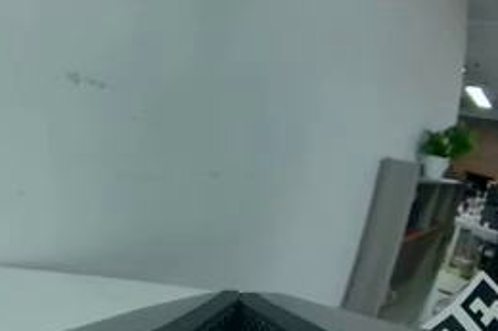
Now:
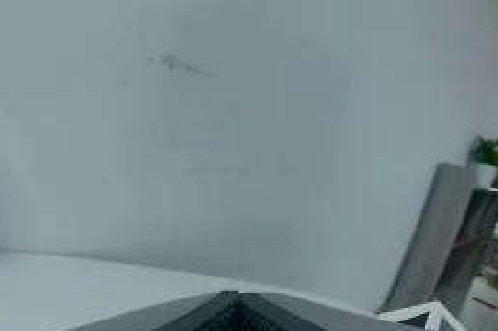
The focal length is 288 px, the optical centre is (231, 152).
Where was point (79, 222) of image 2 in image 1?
[5, 233]
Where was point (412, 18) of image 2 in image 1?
[337, 18]
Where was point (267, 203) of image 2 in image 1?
[191, 208]
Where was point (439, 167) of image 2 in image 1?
[383, 162]
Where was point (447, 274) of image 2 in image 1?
[405, 267]
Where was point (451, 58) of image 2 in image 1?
[385, 55]
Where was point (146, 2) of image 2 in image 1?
[52, 25]
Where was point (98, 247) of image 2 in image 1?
[25, 257]
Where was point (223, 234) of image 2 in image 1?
[148, 240]
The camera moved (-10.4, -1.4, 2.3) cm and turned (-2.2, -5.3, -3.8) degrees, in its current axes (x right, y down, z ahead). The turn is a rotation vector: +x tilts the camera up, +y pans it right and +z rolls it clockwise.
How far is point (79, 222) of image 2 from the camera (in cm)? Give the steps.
Same point in image 1: (5, 233)
Lens distortion: too large to triangulate
Depth ≈ 40.2 cm
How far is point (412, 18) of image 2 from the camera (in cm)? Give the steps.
Same point in image 1: (337, 18)
Lens distortion: too large to triangulate
Depth ≈ 66.0 cm
